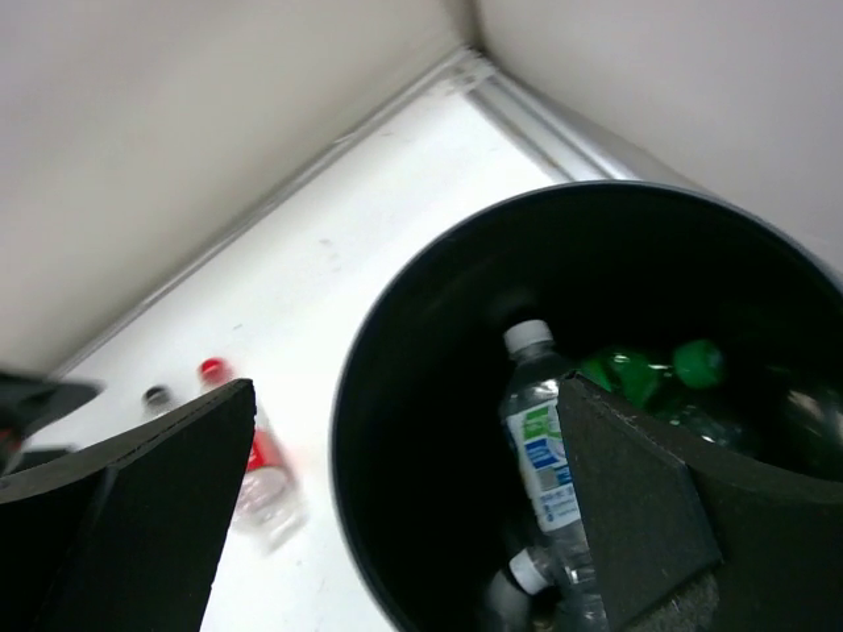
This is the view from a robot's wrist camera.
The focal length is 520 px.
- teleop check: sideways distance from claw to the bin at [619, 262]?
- Around 11.6 centimetres to the right.
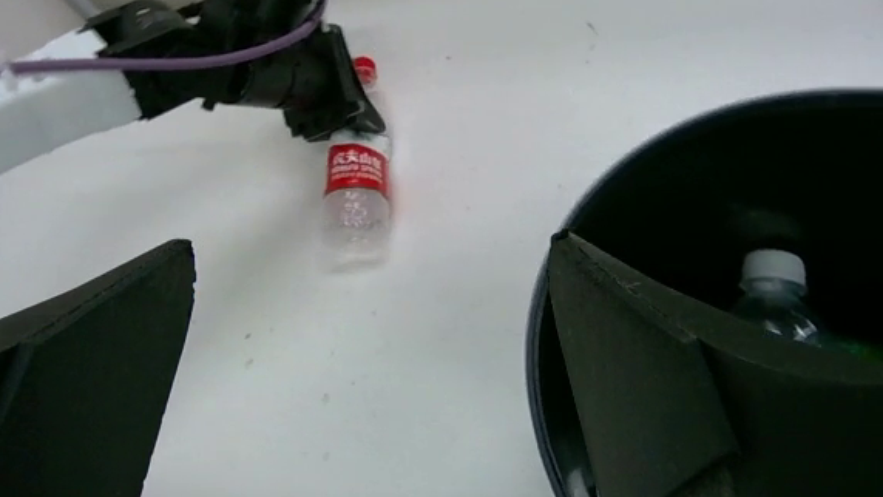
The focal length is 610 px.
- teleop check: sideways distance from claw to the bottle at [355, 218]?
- Around 2.7 centimetres to the left.
